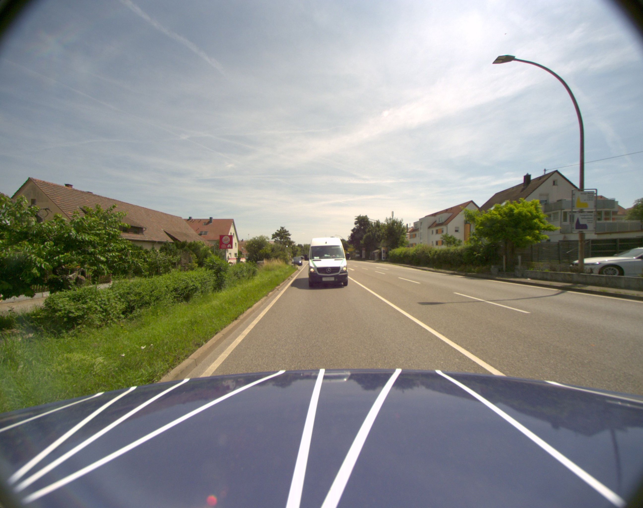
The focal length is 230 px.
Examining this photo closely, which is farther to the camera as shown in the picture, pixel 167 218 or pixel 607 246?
pixel 167 218

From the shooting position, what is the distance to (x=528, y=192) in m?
29.9

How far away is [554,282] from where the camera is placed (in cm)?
1020

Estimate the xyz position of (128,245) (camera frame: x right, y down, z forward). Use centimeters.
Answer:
(-733, -41, 852)

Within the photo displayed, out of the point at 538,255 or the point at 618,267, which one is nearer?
the point at 618,267

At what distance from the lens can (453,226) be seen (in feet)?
167

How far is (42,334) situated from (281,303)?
6.07m

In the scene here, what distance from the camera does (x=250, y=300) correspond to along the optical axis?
7.66 meters

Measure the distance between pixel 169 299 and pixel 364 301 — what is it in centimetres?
685

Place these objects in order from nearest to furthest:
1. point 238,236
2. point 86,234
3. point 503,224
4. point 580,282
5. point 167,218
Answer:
point 86,234 < point 580,282 < point 503,224 < point 167,218 < point 238,236

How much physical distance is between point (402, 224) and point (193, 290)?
1764 inches

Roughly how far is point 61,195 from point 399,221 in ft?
165

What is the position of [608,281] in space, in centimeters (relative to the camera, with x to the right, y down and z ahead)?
(1052, 94, 831)

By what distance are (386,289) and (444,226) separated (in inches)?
1962

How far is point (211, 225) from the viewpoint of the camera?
59.7 m

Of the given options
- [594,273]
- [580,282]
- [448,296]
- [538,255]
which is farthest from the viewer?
[538,255]

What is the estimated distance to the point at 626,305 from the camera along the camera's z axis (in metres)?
6.48

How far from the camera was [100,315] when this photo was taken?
5.53m

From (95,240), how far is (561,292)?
1566 centimetres

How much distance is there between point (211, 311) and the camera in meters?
5.98

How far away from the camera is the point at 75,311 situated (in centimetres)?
515

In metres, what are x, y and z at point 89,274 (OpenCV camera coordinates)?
(-6.60, 0.50, 6.38)
